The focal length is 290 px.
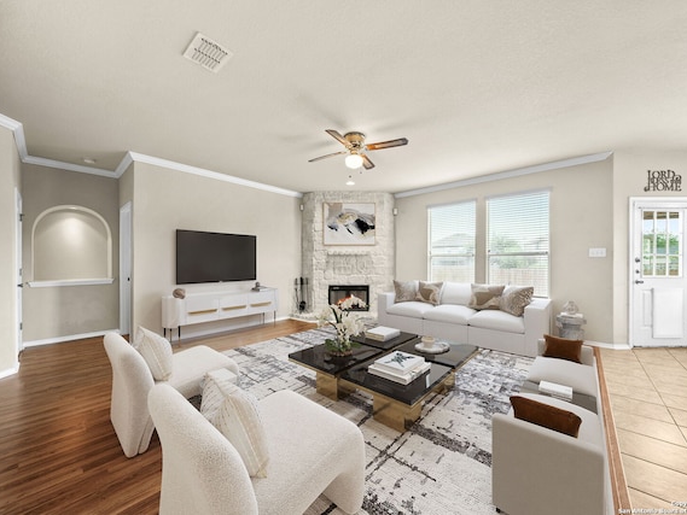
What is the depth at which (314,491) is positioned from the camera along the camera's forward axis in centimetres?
125

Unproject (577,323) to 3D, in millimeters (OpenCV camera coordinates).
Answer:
(3141, 893, 4031)

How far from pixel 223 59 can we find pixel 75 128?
234 centimetres

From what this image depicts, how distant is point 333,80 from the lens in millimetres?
2311

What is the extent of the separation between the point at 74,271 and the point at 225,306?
96.5 inches

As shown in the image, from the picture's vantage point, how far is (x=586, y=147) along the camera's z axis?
3888 mm

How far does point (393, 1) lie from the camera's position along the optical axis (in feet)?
5.32

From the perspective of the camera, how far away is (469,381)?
300 centimetres

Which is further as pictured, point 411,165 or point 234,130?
point 411,165

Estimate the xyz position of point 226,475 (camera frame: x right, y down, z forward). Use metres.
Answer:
(-0.36, 0.67, 0.89)

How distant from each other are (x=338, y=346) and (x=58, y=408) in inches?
94.8

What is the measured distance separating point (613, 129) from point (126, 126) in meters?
5.33

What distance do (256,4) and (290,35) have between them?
275 millimetres

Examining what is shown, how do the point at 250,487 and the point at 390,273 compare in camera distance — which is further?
the point at 390,273

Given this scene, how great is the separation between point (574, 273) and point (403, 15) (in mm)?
4433

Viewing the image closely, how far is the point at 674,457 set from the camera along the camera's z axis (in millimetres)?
1940

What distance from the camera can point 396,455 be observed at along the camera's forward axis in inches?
75.0

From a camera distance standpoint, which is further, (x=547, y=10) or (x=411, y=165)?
(x=411, y=165)

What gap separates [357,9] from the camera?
5.45ft

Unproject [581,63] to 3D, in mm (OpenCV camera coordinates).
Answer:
(1711, -1405, 2163)

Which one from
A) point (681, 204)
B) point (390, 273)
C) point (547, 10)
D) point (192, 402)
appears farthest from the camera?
point (390, 273)

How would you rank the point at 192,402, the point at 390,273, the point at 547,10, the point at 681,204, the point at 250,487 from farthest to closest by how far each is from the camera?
the point at 390,273 > the point at 681,204 > the point at 192,402 > the point at 547,10 > the point at 250,487

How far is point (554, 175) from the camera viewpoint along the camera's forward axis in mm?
4578
